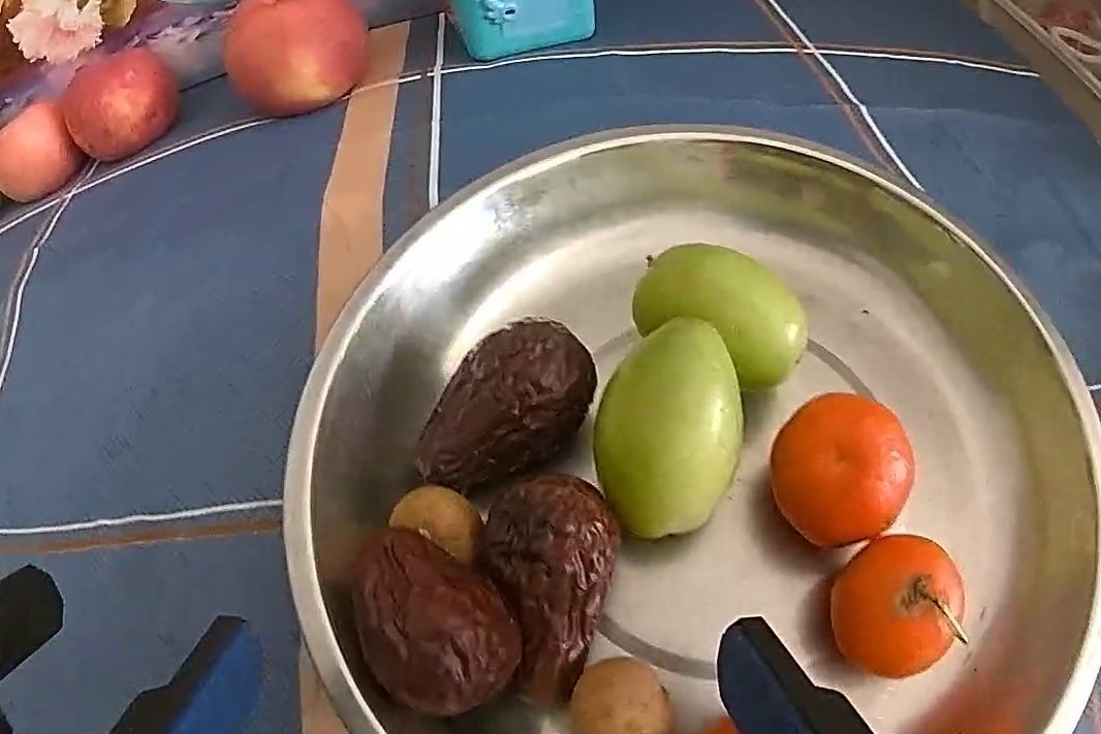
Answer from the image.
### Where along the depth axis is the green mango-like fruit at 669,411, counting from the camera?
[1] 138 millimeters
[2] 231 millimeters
[1] 138 millimeters

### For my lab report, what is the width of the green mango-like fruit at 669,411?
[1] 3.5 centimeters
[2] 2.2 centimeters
[1] 3.5 centimeters

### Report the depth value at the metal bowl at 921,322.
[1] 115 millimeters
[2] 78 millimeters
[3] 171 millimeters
[3] 171 millimeters

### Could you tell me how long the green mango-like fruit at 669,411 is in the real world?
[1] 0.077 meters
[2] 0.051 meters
[2] 0.051 meters

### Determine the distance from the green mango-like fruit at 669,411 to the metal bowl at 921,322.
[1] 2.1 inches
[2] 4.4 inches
[2] 4.4 inches

